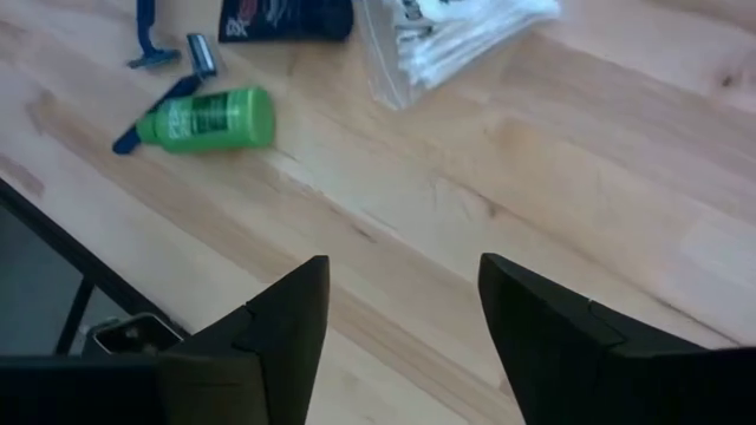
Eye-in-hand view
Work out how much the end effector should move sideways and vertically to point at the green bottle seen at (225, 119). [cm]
Left by 10.3 cm, up by 2.5 cm

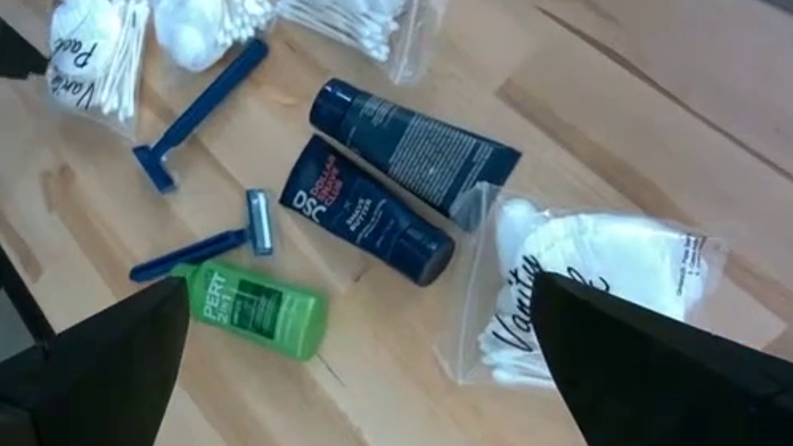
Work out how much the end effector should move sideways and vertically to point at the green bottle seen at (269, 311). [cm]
Left by 3.9 cm, down by 8.8 cm

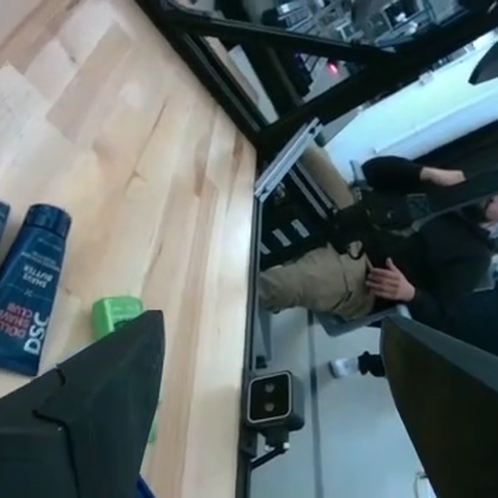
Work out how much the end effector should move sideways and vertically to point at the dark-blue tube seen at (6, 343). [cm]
Left by 13.7 cm, down by 7.6 cm

